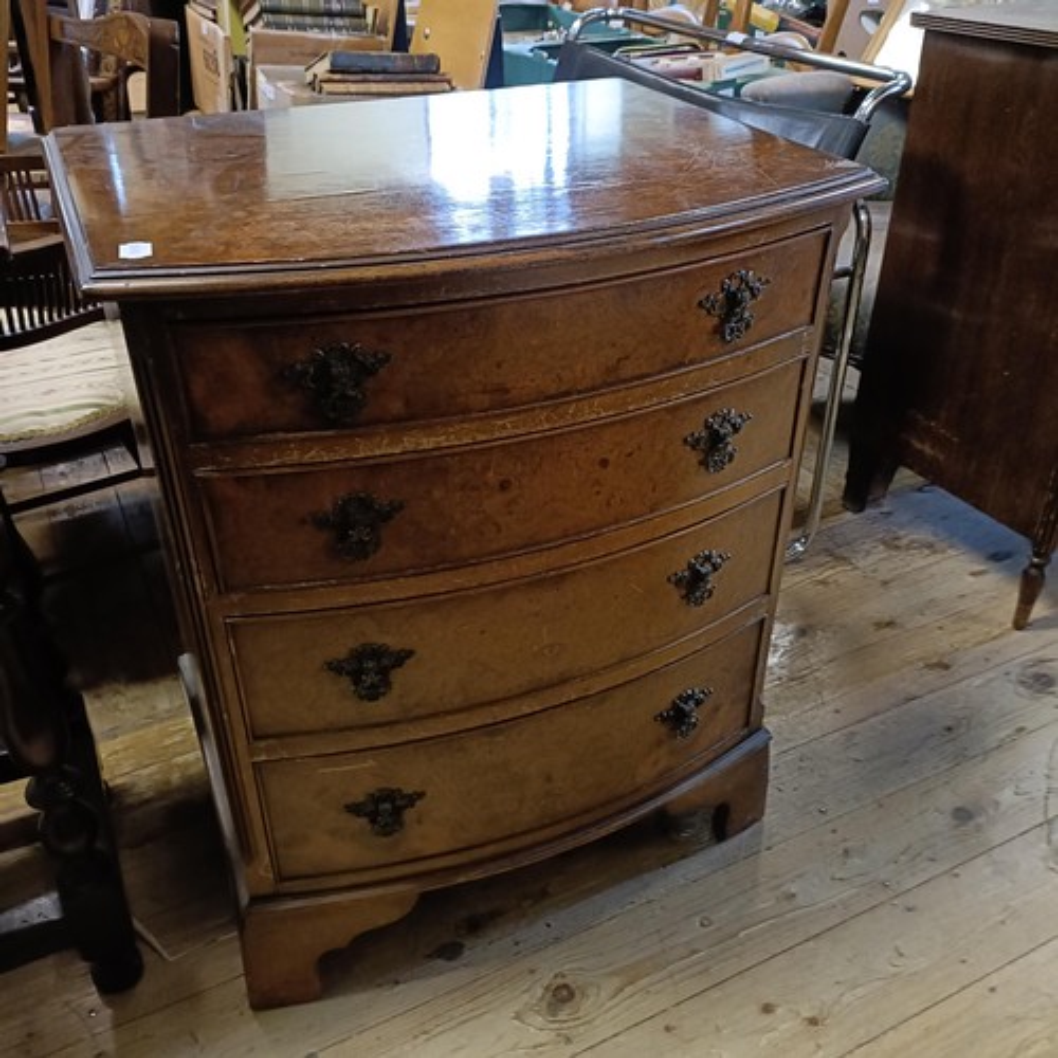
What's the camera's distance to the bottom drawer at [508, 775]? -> around 151.8 cm
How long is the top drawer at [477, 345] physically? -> around 48.9 cm
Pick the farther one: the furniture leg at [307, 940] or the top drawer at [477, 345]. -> the furniture leg
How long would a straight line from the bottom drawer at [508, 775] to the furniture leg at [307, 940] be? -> around 24.1 cm
